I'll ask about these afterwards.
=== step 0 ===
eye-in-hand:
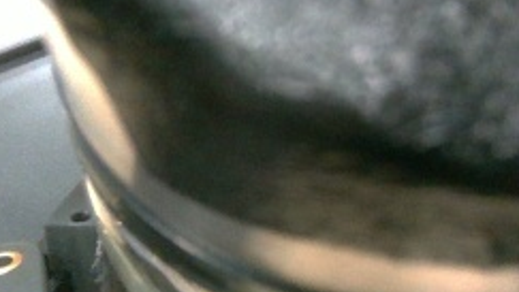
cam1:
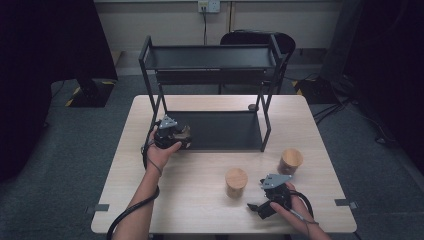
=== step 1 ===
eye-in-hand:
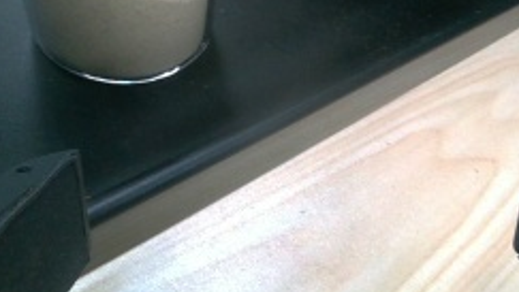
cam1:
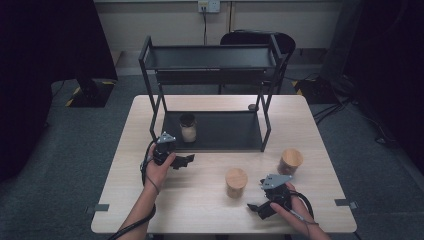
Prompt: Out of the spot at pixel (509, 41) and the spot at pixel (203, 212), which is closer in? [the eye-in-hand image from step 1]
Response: spot at pixel (203, 212)

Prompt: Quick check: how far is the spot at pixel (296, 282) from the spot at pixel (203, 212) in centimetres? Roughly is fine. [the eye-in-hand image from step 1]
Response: 3

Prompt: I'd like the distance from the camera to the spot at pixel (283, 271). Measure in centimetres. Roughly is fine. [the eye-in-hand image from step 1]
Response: 14

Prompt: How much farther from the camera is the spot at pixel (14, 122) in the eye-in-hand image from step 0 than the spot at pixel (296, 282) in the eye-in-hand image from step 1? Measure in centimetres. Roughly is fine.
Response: 6

